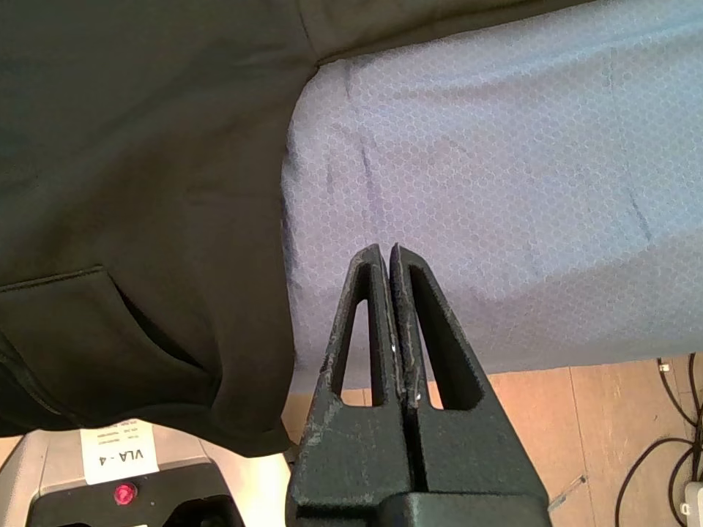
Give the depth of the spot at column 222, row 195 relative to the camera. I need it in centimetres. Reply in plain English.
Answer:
The distance from the camera to the spot at column 222, row 195 is 31 centimetres.
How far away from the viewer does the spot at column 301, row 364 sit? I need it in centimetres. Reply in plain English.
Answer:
From the viewpoint of this photo, the spot at column 301, row 364 is 34 centimetres away.
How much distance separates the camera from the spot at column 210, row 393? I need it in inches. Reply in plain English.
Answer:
Relative to the camera, the spot at column 210, row 393 sits at a depth of 15 inches.
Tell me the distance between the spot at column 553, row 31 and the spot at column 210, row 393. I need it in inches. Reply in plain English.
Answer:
The distance from the spot at column 553, row 31 to the spot at column 210, row 393 is 15 inches.
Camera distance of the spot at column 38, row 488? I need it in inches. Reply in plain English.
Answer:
The range from the camera to the spot at column 38, row 488 is 24 inches.
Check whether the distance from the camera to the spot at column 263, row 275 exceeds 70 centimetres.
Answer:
no
